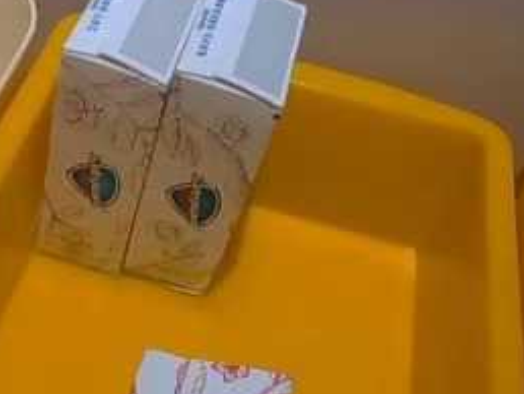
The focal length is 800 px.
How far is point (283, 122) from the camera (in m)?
0.320
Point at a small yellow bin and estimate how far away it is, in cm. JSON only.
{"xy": [366, 285], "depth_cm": 33.7}
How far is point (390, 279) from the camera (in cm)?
34.2
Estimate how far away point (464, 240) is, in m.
0.295
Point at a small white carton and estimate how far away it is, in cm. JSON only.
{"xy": [122, 47], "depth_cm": 24.6}
